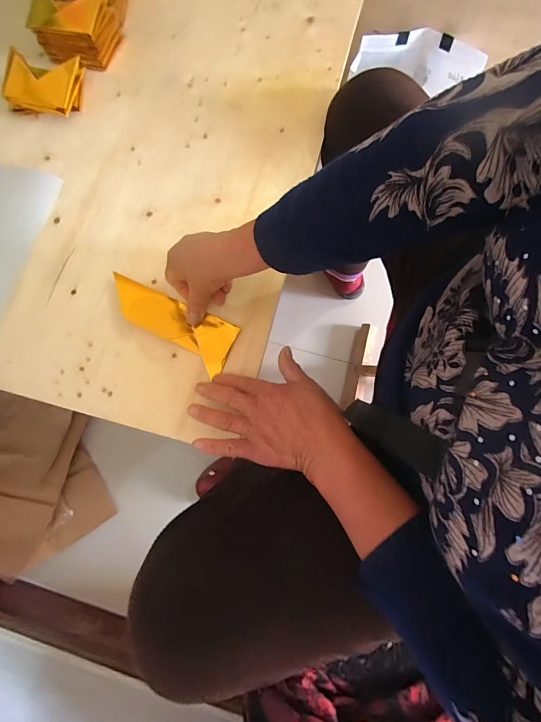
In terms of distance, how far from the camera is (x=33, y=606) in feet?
2.427

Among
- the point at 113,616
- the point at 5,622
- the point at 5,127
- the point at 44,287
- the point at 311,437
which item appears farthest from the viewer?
the point at 113,616

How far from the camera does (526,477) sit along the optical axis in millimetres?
178

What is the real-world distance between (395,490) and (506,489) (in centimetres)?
13.1

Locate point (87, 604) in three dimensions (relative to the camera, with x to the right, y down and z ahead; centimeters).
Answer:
(-35.4, 46.5, 78.6)

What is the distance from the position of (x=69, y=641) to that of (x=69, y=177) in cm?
75.2

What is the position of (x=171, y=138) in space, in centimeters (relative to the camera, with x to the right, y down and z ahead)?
(-14.1, -32.4, 47.2)

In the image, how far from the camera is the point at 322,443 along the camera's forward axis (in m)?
0.330

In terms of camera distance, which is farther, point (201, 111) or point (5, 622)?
point (5, 622)

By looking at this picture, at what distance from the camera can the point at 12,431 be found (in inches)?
32.02

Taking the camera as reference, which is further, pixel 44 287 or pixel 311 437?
pixel 44 287

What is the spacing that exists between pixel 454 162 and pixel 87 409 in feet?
1.403

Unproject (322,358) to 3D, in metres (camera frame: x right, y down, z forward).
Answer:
(0.128, -0.015, 0.828)

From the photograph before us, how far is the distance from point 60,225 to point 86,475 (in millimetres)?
570

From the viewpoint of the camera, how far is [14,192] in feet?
1.523

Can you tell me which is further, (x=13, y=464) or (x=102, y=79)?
(x=13, y=464)

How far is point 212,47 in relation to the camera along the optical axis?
490mm

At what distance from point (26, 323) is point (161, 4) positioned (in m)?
0.550

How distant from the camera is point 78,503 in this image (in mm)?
811

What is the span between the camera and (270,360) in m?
0.823

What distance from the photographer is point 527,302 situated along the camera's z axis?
0.601ft

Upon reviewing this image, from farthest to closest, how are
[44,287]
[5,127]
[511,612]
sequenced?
[5,127]
[44,287]
[511,612]

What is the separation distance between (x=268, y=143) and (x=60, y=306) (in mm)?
351
